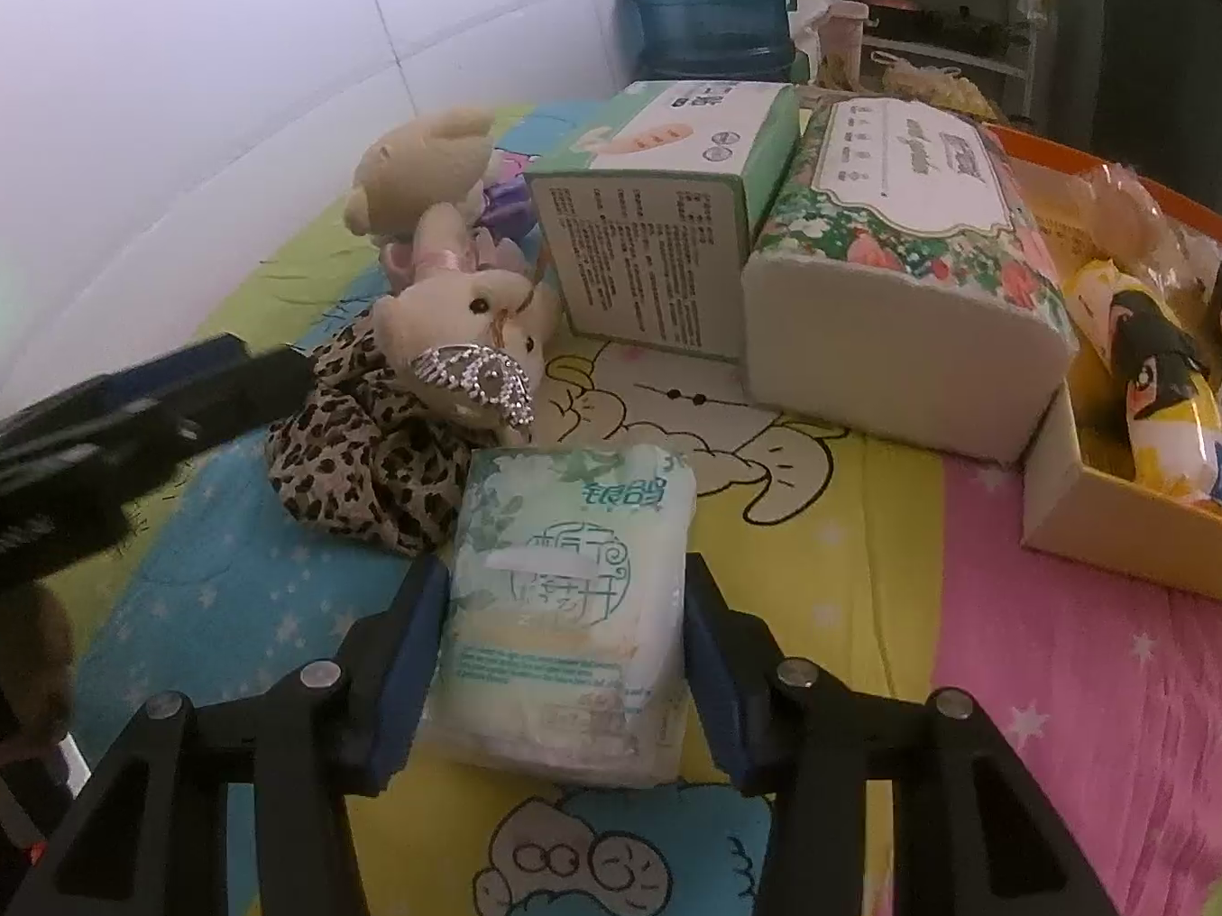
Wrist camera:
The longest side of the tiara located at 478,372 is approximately 28 mm.
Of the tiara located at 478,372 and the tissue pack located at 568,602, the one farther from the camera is the tiara.
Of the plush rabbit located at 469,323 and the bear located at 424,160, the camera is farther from the bear.
